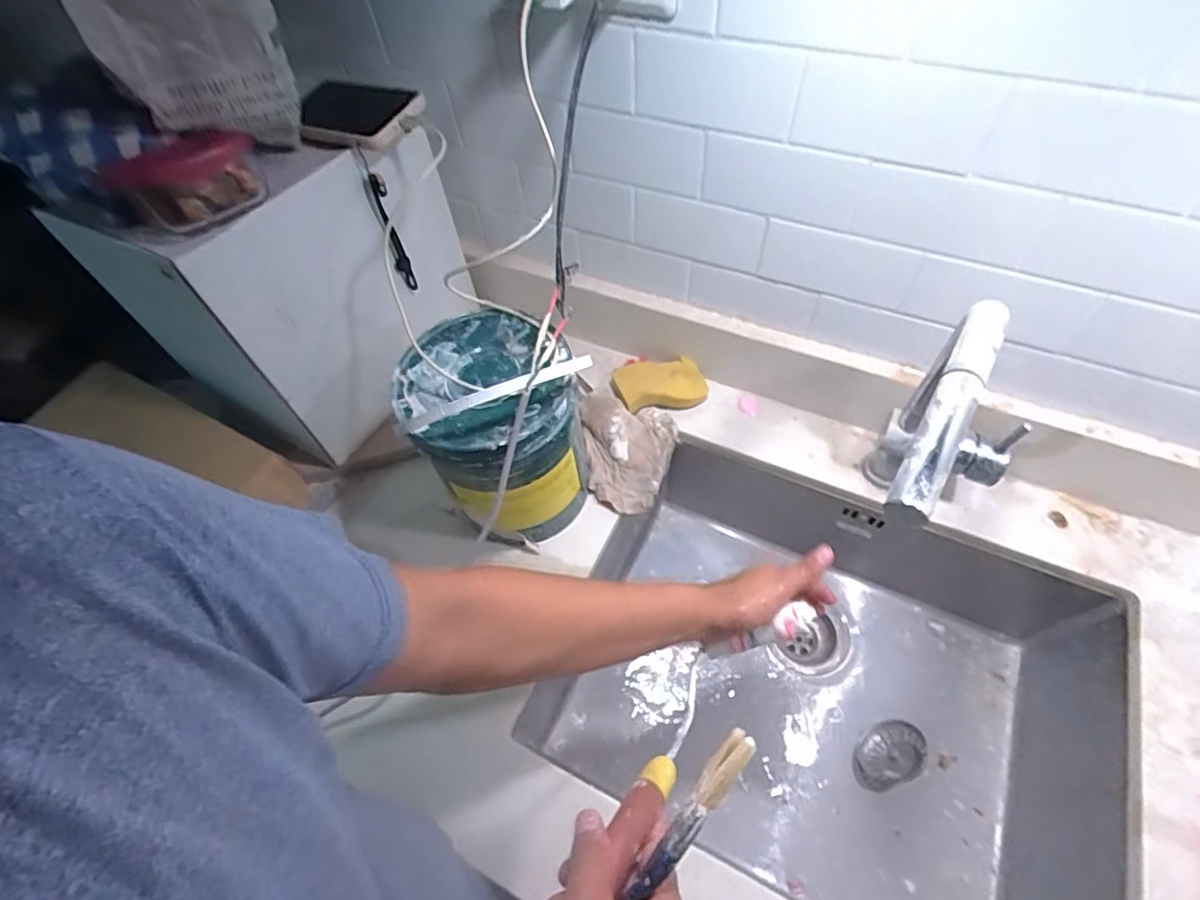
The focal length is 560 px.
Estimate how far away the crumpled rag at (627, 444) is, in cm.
72.5
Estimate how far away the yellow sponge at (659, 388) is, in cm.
76.5
